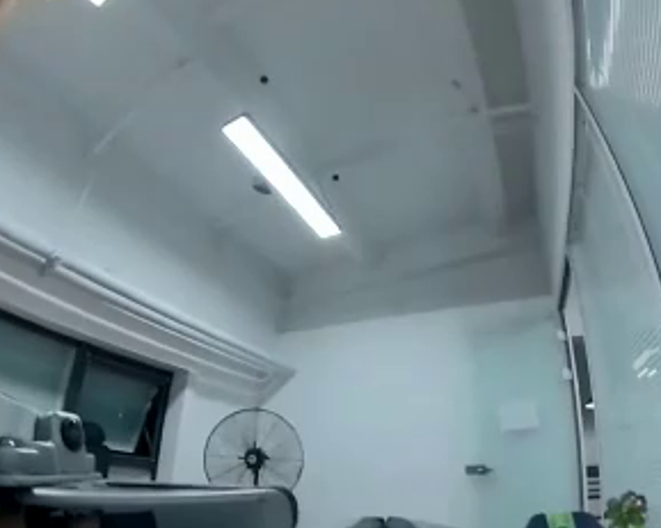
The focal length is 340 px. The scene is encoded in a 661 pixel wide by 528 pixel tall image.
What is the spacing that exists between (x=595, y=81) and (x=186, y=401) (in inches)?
138.96

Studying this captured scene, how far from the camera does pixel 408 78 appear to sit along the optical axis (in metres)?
2.37

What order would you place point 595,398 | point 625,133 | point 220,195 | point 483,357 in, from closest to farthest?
point 625,133
point 595,398
point 483,357
point 220,195

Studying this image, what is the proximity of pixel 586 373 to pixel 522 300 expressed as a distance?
844 mm

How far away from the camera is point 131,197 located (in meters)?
2.78

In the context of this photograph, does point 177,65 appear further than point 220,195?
No

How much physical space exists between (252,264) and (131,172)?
1504mm

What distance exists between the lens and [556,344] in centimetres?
239.5

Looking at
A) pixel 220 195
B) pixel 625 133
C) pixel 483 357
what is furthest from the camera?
pixel 220 195

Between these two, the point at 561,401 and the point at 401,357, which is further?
the point at 401,357

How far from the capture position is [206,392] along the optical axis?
315.9 centimetres

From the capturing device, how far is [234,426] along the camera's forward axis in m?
2.54

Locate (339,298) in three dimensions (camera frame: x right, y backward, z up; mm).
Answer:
(93, -3694, -359)

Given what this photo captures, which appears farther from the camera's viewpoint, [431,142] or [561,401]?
[431,142]

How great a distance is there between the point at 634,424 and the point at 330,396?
2.64m

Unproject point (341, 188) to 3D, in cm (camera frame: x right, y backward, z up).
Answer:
(9.6, -320.6, 68.6)

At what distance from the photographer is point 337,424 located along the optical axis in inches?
115.69

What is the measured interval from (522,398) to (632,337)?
1.69 meters

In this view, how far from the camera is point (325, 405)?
3097mm

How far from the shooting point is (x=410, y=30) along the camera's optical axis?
6.931ft

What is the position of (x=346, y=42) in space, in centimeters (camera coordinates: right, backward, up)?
(7.0, -222.0, 147.4)

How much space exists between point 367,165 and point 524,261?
1671 mm

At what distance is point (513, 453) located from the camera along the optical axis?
2.09 m
